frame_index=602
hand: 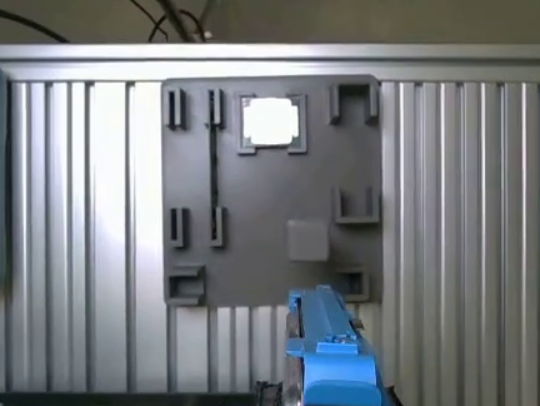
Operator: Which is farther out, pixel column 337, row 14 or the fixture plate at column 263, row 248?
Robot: pixel column 337, row 14
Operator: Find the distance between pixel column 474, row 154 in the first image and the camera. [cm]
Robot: 47.1
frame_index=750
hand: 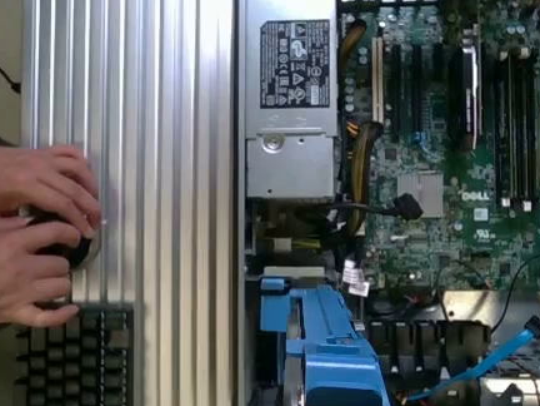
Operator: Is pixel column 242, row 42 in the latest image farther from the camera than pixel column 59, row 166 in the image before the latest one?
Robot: no
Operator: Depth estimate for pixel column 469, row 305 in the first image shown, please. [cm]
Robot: 46.8
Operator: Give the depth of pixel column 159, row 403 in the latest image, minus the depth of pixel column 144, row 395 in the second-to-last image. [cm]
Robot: 7.5
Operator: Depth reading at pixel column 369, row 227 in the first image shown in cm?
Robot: 46.7
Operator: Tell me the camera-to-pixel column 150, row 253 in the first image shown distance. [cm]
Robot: 47.6
